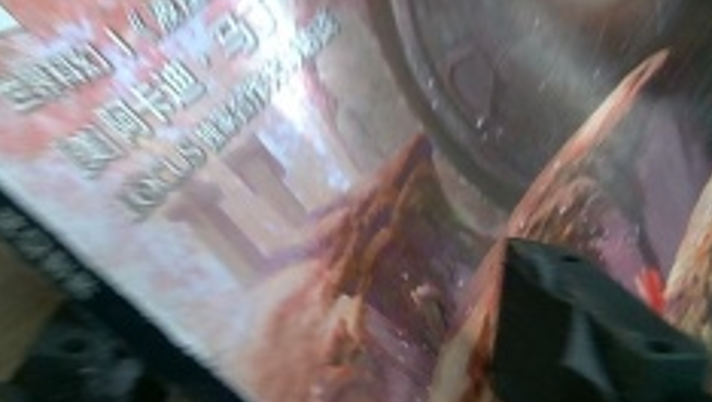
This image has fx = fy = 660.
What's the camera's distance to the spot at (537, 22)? 12.8 cm
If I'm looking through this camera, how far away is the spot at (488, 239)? 12.0 cm
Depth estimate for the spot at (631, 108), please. 13.7 cm
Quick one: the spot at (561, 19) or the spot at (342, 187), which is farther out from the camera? the spot at (561, 19)
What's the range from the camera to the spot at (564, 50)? 13.1 cm
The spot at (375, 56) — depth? 10.3 cm
